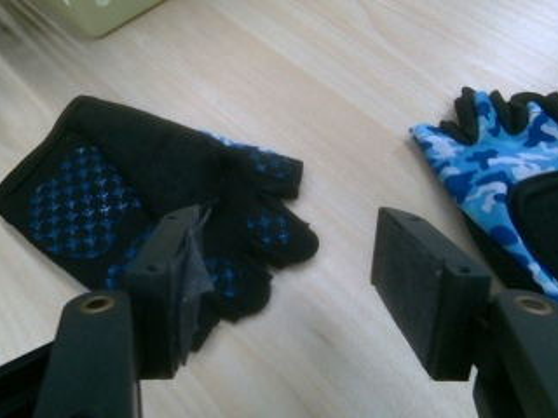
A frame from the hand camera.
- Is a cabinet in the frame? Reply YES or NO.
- NO
